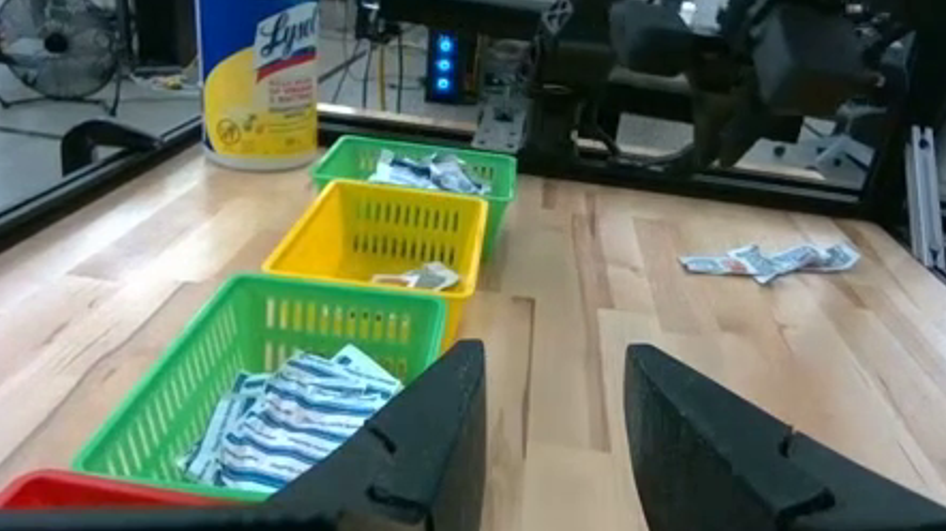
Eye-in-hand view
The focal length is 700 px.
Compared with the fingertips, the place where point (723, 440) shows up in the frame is lower.
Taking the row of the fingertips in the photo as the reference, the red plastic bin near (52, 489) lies below it.
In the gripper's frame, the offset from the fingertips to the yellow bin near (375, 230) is 10.2 cm to the left, 10.5 cm down and 39.2 cm forward.
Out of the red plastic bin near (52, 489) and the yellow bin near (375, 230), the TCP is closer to the red plastic bin.
